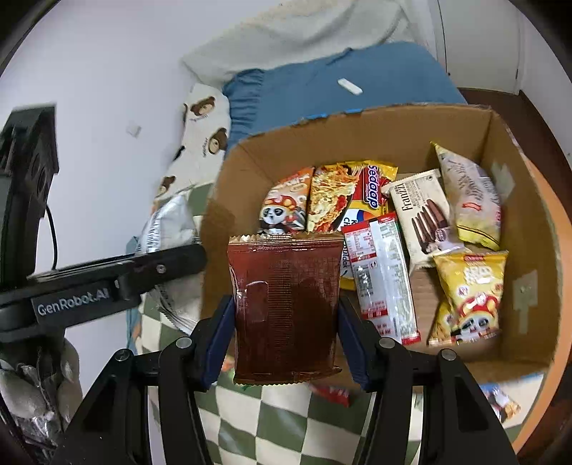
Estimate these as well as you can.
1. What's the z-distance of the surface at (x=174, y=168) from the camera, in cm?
99.9 centimetres.
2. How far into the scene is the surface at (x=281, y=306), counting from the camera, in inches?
4.0 inches.
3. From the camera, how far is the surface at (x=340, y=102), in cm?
78.9 centimetres.
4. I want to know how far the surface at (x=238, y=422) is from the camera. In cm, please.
25.2 centimetres.
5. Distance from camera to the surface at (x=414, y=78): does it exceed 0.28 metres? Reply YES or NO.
YES.
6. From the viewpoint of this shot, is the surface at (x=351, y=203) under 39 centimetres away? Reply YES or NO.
YES.
